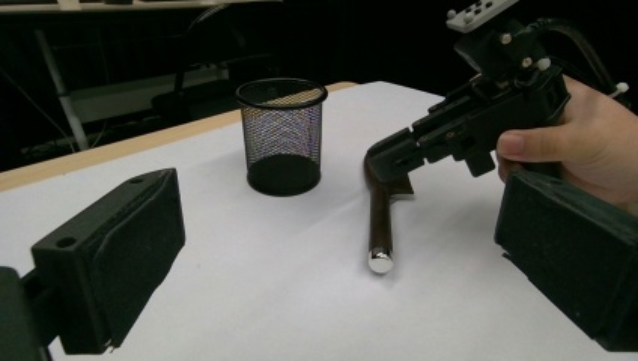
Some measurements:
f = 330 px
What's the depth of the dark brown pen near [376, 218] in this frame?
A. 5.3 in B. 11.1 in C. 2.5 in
B
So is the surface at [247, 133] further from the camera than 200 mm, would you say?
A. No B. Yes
B
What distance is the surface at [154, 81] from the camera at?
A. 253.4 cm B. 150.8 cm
B
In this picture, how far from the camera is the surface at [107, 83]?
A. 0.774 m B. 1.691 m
B
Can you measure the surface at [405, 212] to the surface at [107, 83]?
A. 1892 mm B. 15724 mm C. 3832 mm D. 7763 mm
A
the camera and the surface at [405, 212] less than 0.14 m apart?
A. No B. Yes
A
